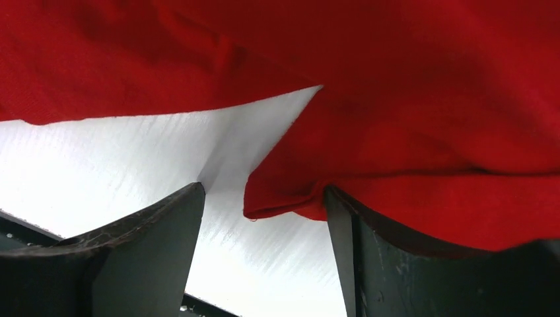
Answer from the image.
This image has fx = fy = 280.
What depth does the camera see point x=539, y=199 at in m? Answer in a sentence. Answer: Along the camera's viewing axis, point x=539, y=199 is 0.140 meters out.
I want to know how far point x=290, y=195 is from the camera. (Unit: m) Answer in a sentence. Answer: The camera sees point x=290, y=195 at a depth of 0.143 meters.
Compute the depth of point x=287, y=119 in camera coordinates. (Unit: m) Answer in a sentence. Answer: Looking through the camera, point x=287, y=119 is about 0.136 meters away.
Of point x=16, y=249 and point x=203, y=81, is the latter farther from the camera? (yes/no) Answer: no
